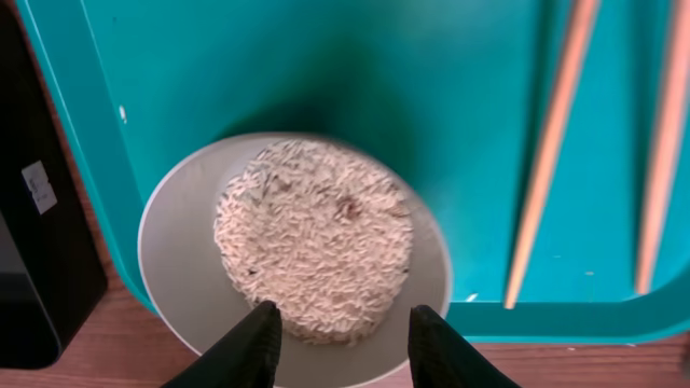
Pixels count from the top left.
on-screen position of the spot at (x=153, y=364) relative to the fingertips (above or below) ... below
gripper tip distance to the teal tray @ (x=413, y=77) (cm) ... 10
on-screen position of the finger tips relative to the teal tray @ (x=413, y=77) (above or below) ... below
